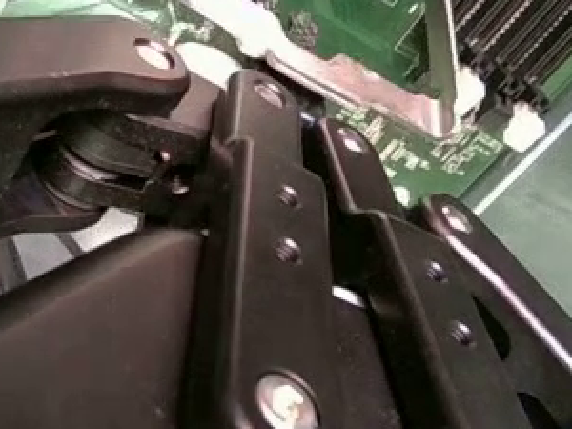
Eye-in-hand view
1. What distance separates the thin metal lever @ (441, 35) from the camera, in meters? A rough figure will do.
0.18 meters.
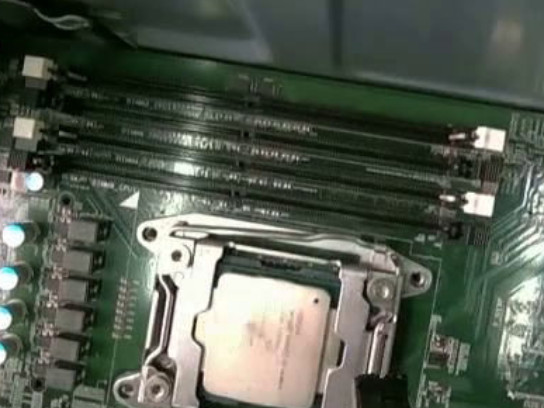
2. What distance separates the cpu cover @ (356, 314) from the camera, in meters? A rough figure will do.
0.18 meters.
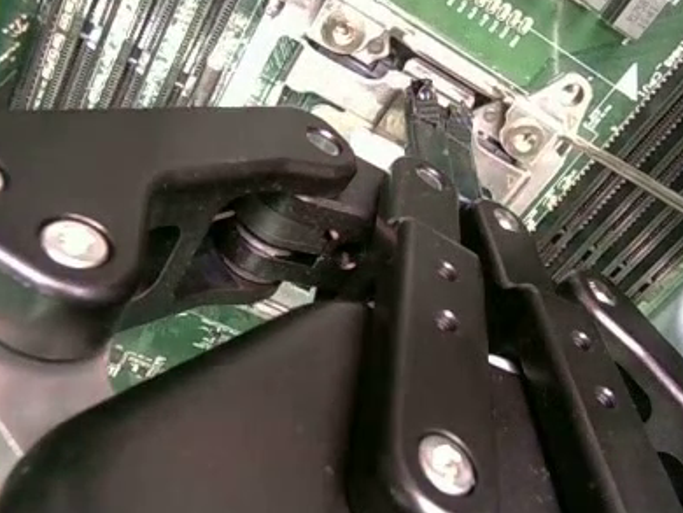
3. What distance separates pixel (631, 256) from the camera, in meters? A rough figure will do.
0.17 meters.
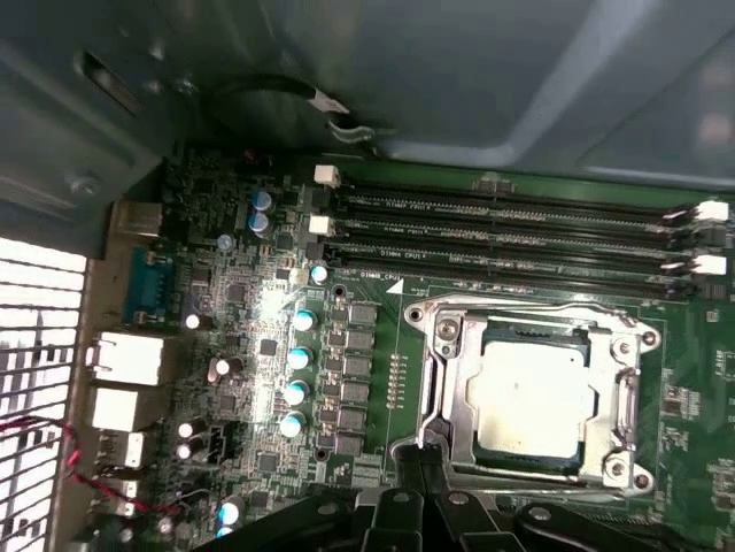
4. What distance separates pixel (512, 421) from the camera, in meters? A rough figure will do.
0.17 meters.
